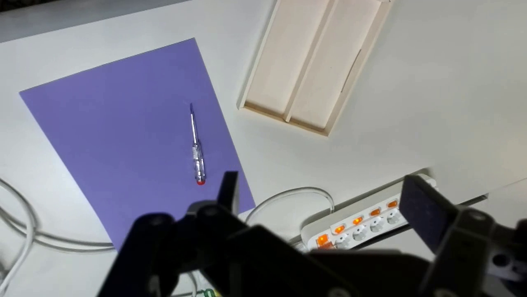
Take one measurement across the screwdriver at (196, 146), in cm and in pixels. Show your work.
Real size ≈ 14.0 cm
Endpoints: (192, 105), (201, 185)
Size in the image = sqrt((201 - 192)^2 + (185 - 105)^2) = 81 px
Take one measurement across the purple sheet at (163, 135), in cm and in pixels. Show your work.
Real size ≈ 25.7 cm
Endpoints: (69, 170), (221, 114)
Size in the image = sqrt((221 - 69)^2 + (170 - 114)^2) = 162 px
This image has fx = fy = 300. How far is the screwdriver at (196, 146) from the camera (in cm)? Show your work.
Distance = focal length * real size / size in the image = 300 * 14.0 / 81 = 51.9 cm
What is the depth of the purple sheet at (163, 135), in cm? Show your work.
Distance = focal length * real size / size in the image = 300 * 25.7 / 162 = 47.6 cm
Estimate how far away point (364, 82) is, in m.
0.565
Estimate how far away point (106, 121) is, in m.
0.469
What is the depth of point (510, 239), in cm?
11.0
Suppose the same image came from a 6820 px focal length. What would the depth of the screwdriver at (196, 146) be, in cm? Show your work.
Distance = focal length * real size / size in the image = 6820 * 14.0 / 81 = 1178.8 cm
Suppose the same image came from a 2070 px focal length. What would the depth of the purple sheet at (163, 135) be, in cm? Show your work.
Distance = focal length * real size / size in the image = 2070 * 25.7 / 162 = 328.4 cm
